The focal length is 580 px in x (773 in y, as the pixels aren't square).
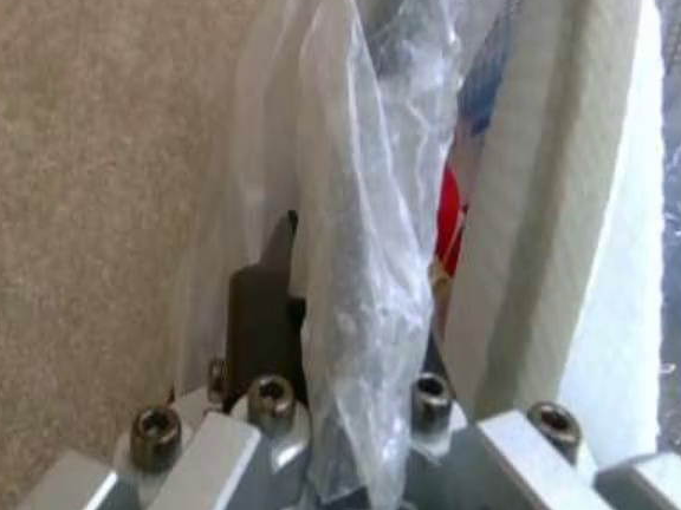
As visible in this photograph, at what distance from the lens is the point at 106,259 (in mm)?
387

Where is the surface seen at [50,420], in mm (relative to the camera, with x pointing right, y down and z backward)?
(-183, 79, -342)

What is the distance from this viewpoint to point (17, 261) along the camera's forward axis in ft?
1.191

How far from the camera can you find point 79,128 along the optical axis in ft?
1.342

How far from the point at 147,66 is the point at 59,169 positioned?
0.098 m

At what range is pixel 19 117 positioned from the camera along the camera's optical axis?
1.290 feet

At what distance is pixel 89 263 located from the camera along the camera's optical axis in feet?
1.251

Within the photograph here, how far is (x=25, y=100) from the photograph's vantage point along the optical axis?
0.399m

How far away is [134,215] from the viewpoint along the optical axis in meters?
0.404

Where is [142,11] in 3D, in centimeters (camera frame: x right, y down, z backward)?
(-16.4, -15.2, -46.0)

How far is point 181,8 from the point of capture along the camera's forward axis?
0.475 meters

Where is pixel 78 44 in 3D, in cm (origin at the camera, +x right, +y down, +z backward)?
(-20.6, -12.5, -42.9)

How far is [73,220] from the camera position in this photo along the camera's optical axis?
1.268 feet

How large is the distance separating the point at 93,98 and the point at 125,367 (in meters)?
0.162
